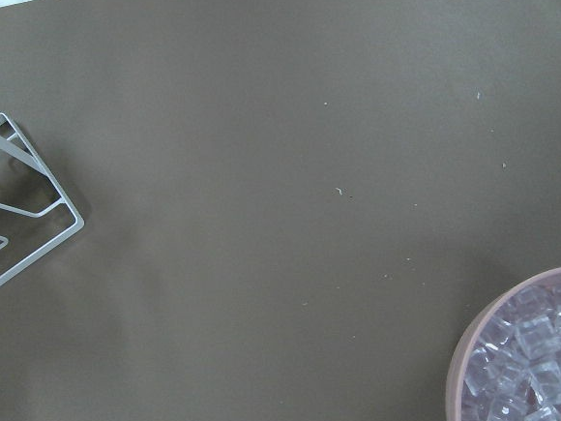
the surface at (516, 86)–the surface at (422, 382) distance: 11in.
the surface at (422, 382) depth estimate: 15in.
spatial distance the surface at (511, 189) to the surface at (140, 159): 13in.
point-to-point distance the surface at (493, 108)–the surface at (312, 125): 7in.
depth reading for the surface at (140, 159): 16in.
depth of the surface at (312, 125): 17in.
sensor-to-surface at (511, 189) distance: 16in.
